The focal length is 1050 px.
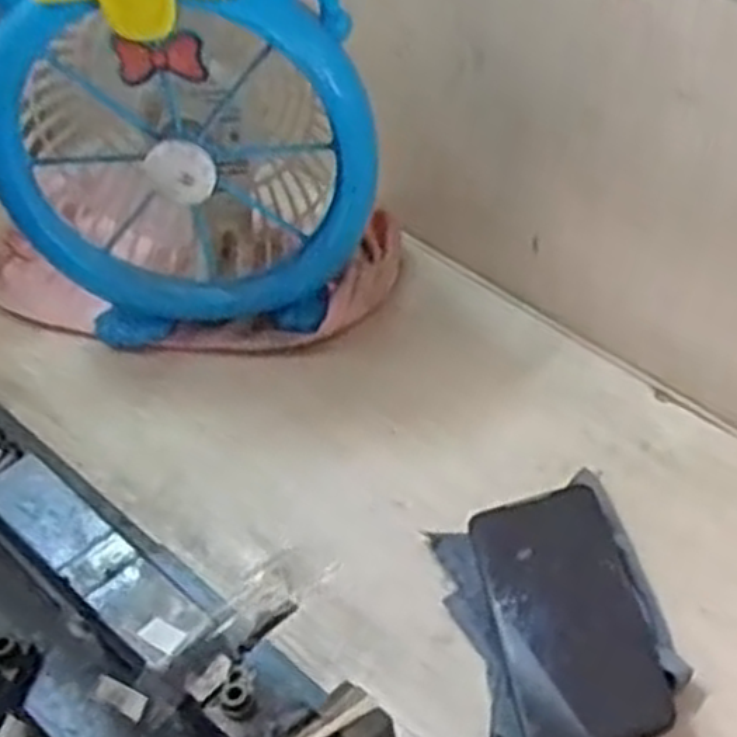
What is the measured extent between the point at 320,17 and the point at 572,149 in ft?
0.555

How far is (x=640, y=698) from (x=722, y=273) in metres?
0.262

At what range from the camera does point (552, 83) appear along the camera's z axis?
651mm

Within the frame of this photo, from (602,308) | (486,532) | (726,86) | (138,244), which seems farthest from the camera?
(138,244)

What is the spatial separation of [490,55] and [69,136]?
295 mm

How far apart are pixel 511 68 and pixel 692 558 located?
32.2 centimetres

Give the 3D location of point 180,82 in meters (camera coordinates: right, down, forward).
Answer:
(-0.106, -0.166, 0.663)

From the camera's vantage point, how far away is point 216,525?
65.6 centimetres

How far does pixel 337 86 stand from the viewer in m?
0.662

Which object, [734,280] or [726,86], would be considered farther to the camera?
[734,280]

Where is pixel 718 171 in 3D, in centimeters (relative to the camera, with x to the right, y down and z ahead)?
(19.6, -11.1, 57.8)

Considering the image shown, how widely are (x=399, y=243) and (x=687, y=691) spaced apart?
1.311ft

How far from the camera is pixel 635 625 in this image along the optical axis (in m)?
0.532

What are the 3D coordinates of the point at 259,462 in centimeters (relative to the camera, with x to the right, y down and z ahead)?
(-6.7, 6.0, 67.7)

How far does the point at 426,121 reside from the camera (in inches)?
29.47

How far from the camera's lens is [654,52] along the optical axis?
1.884 ft

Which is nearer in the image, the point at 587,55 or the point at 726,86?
the point at 726,86

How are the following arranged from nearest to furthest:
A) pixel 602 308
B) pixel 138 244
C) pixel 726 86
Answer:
pixel 726 86
pixel 602 308
pixel 138 244

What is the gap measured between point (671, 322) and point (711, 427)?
0.074m

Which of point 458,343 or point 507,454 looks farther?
point 458,343

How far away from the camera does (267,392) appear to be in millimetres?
708

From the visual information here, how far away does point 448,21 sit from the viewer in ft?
2.269

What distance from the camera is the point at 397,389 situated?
703 mm
